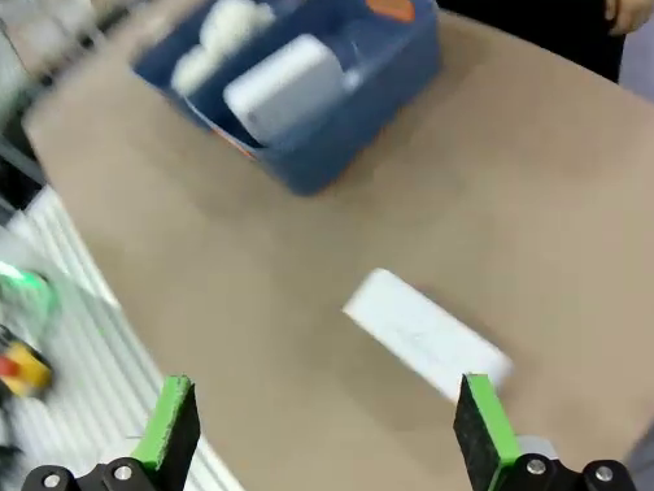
Question: quick q: point (369, 453) under 20 centimeters from the cam?
Answer: no

Question: Calculate the distance from point (92, 66) to point (606, 327). No need to be exact.
Answer: 107 centimeters

Question: What is the depth value of point (606, 327)? No need to be exact.
Answer: 36 centimeters

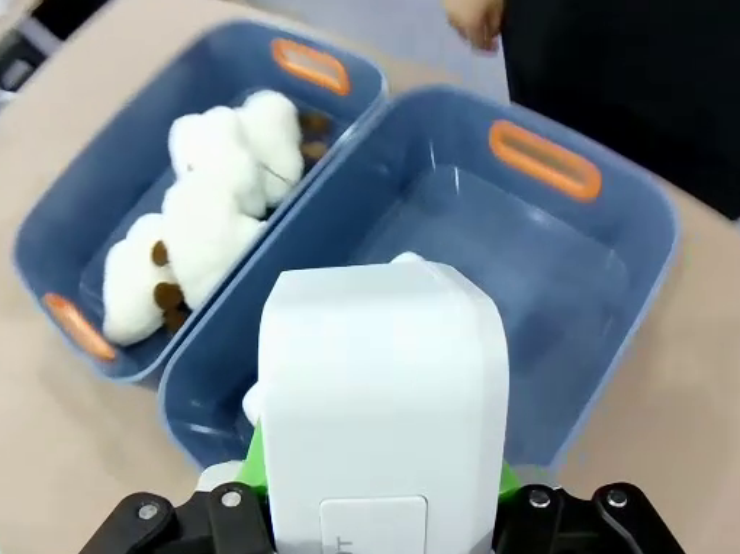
Question: quick q: point (218, 38) under 60 centimeters from the cam?
Answer: yes

Question: Calculate the distance from point (716, 65) to point (121, 313). No need to be exact.
Answer: 50 centimeters

Question: What is the depth value of point (716, 65)? No need to be exact.
Answer: 33 centimeters

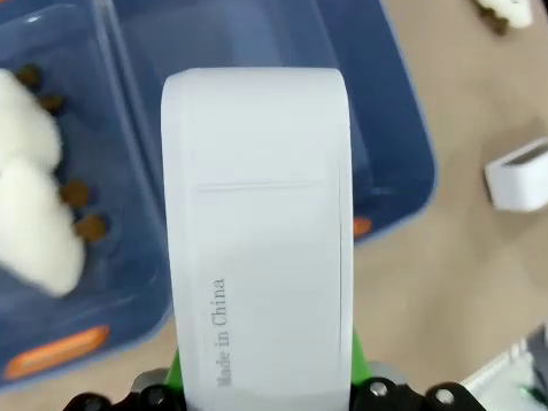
Question: quick q: point (419, 344) under 89 centimeters from the cam?
Answer: yes

Question: Calculate the distance from point (442, 54) to point (144, 15). No need to be exact.
Answer: 32 centimeters

Question: What is the depth value of point (171, 216)? No need to be exact.
Answer: 10 centimeters

